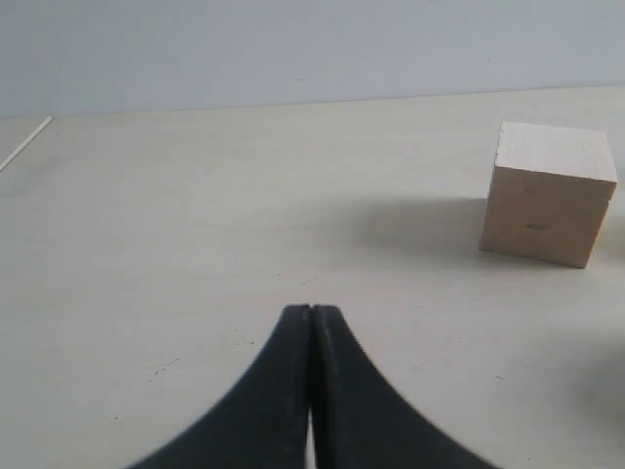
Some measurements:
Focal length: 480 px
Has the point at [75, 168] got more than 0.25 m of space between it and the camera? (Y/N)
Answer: Y
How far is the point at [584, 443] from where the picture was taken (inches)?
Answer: 9.9 in
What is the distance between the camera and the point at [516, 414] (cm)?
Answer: 26.8 cm
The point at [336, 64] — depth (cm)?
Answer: 63.6 cm
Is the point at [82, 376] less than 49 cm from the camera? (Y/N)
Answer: Y
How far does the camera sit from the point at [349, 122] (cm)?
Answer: 58.2 cm
